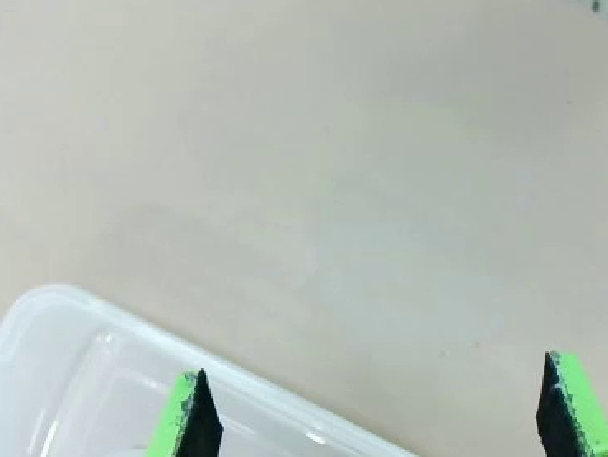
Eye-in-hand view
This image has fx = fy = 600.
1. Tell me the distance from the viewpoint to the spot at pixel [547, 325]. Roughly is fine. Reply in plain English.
The camera's distance to the spot at pixel [547, 325] comes out to 402 millimeters.
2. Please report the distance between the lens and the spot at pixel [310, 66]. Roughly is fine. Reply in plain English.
The photo places the spot at pixel [310, 66] at a depth of 447 millimeters.
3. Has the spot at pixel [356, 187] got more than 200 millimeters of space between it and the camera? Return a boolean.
True
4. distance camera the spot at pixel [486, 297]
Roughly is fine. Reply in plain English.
The range from the camera to the spot at pixel [486, 297] is 408 millimeters.
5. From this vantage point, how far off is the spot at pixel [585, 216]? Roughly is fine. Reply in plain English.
Relative to the camera, the spot at pixel [585, 216] sits at a depth of 416 millimeters.
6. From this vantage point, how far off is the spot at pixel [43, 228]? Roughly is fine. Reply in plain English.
From the lens, the spot at pixel [43, 228] is about 433 millimeters away.
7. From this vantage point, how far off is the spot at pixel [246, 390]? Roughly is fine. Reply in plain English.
In this image, the depth of the spot at pixel [246, 390] is roughly 397 millimeters.
